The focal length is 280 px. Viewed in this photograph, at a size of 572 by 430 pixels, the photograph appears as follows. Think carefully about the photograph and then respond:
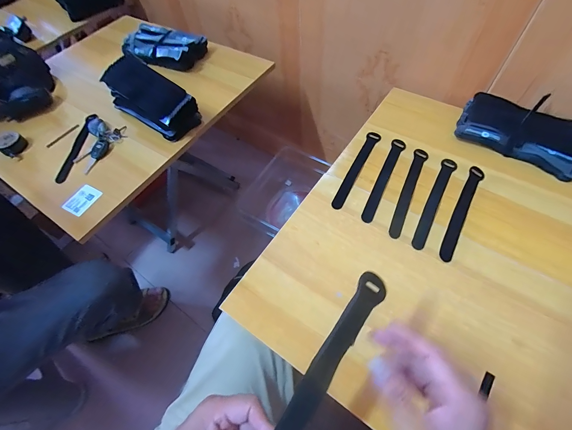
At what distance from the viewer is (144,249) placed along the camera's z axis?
3.389 ft

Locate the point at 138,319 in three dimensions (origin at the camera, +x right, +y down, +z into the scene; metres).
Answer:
(-0.461, 0.327, 0.883)

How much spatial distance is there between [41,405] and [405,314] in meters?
0.916

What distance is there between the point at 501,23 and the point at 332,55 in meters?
0.367

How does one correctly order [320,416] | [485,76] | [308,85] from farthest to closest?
[308,85] > [320,416] > [485,76]

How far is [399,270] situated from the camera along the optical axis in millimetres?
424

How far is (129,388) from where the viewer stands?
0.839 m

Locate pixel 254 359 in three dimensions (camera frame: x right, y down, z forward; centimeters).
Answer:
(-4.3, 20.2, 39.6)

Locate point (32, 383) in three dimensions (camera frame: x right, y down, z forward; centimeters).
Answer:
(-63.0, 41.7, 70.2)

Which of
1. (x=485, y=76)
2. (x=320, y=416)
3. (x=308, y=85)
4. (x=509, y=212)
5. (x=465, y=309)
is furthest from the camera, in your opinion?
(x=308, y=85)

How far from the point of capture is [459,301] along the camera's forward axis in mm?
394

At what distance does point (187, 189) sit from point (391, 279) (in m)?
0.781

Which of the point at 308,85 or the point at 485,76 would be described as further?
the point at 308,85

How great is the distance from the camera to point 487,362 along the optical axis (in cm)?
35.2

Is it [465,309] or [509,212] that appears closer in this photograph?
[465,309]

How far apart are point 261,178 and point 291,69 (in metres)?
0.352

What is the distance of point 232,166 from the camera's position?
1134mm

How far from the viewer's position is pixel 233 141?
1072 millimetres

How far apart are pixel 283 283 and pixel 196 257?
0.681 meters

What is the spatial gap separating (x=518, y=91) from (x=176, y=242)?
102.9cm

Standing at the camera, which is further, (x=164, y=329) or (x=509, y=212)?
(x=164, y=329)

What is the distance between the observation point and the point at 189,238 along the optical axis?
1.081 metres

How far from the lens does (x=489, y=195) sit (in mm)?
480
